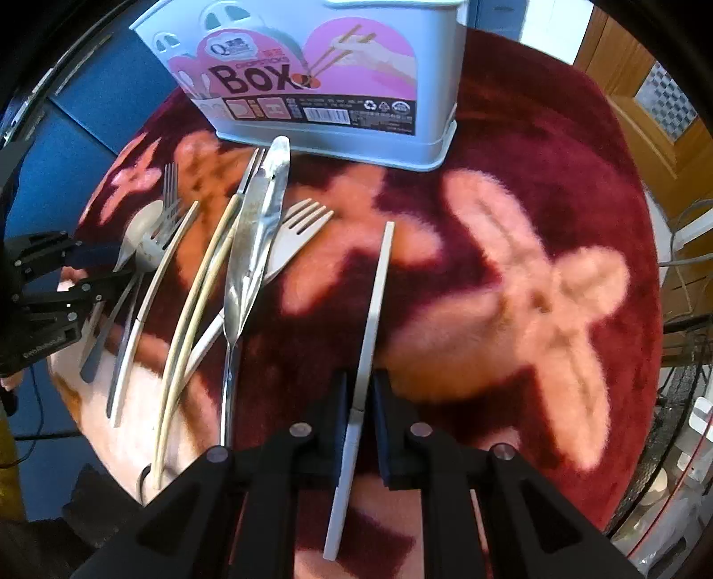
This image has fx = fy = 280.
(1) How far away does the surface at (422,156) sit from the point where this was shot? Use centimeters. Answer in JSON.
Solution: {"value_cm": 13.4}
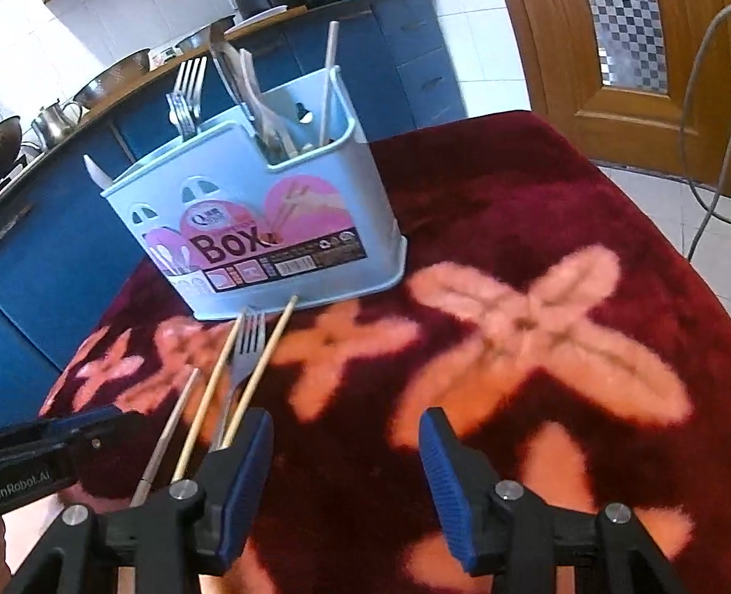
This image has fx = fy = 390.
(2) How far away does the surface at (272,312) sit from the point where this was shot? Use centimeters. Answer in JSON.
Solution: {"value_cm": 28.0}
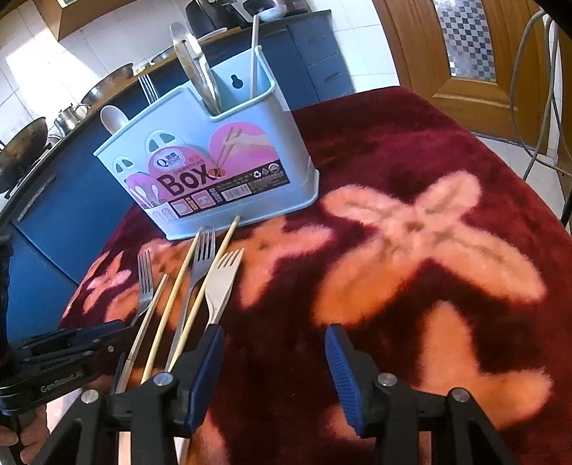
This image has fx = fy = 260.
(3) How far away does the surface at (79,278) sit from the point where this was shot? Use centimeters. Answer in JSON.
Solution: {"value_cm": 55.1}
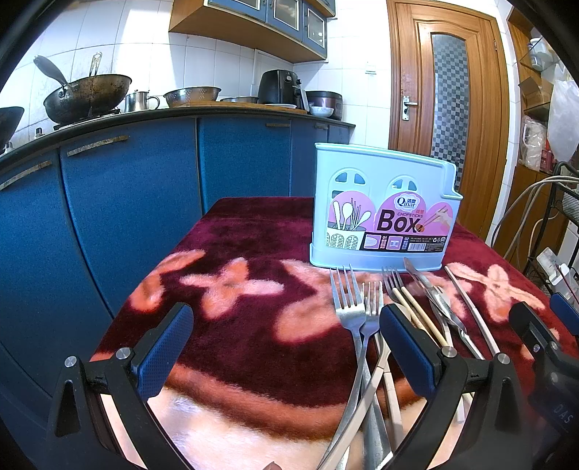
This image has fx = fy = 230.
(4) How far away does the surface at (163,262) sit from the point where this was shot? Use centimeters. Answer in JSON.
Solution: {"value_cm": 25.0}
